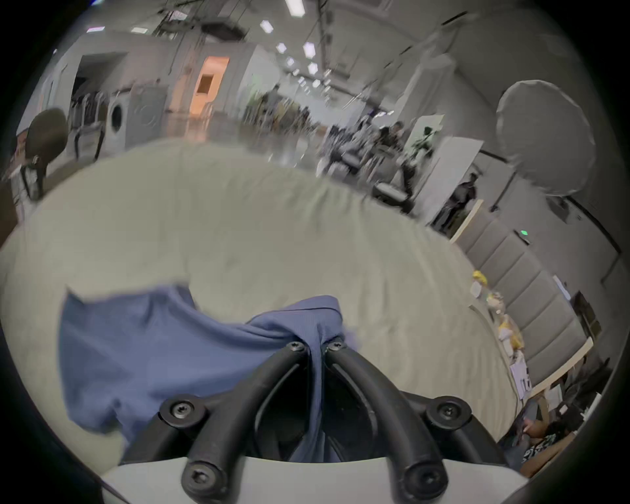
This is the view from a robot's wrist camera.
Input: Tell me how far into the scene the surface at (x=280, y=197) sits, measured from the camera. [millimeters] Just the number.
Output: 623
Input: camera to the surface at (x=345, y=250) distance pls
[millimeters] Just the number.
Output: 514
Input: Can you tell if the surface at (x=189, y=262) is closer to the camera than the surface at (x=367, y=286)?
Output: Yep.
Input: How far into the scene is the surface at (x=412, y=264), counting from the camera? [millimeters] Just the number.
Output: 627
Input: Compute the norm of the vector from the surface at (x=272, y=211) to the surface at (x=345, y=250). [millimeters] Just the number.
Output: 234
